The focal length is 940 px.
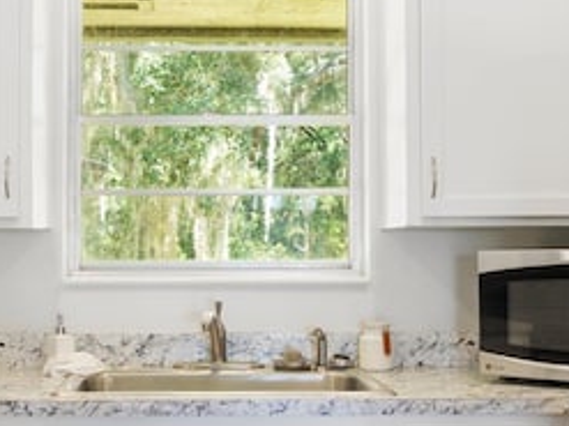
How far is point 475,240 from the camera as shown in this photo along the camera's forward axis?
289cm

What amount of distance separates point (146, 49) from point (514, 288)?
1.34 m

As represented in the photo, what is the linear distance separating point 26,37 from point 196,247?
83 centimetres

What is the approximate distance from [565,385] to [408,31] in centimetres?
101

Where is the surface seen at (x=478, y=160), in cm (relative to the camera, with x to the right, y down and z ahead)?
(52, -14, 259)

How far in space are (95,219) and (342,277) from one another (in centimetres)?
78

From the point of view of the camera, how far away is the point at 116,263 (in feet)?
9.46

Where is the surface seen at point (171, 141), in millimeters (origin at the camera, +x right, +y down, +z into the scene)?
(-357, -223, 2953)

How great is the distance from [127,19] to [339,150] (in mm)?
782

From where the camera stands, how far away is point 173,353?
9.03 ft

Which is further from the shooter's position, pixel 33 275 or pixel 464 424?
pixel 33 275

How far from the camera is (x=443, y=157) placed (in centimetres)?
258

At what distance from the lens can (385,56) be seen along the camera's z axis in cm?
280

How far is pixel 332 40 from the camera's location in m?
3.00

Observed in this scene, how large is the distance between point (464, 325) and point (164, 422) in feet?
3.53

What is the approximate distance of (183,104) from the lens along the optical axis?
2974mm

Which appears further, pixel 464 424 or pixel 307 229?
pixel 307 229

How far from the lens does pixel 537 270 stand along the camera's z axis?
2412 mm

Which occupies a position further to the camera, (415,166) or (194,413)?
(415,166)

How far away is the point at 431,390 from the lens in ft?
7.77

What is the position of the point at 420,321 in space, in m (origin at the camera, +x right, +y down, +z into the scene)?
(0.40, 0.33, 2.85)
